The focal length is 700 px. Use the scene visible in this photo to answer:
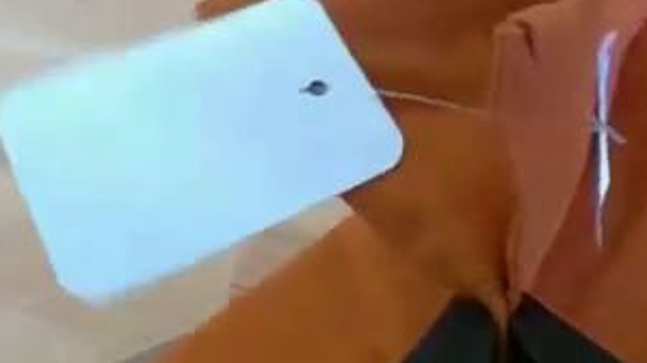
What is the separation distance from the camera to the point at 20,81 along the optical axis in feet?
0.956

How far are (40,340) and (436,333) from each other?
0.662 feet

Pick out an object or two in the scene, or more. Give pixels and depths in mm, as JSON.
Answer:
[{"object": "white tag", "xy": [195, 139], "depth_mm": 112}]

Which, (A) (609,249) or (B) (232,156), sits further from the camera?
(A) (609,249)

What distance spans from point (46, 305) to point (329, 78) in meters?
0.178

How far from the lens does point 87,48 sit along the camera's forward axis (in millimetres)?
285

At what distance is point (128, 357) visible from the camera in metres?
0.236

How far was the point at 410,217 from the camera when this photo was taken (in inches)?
4.39

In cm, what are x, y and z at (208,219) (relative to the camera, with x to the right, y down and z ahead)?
(-1.6, 0.6, 10.8)

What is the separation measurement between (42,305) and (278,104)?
17.5cm

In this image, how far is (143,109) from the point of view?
0.113m

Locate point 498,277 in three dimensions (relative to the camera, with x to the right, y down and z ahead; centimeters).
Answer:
(2.6, 1.4, 10.2)

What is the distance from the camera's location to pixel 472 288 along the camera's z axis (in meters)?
0.099

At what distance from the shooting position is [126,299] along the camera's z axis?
0.243 meters

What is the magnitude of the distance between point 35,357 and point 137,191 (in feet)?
0.543

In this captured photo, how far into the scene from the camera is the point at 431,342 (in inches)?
3.15
